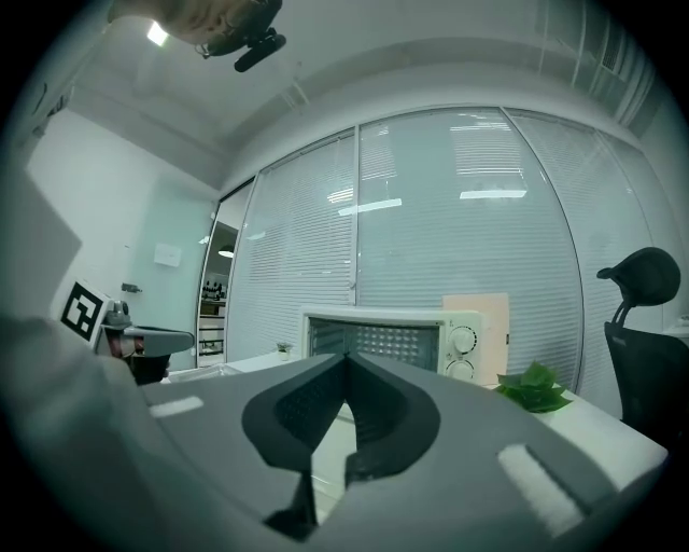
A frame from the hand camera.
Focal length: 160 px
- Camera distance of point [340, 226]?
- Its depth is about 0.838 m.
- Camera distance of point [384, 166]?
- Its depth is about 0.794 m.
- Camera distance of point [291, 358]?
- Its depth is about 0.687 m.
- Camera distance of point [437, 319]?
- Its depth is about 0.277 m.
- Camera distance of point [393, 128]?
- Its depth is about 0.828 m.
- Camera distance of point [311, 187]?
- Its depth is about 1.010 m.
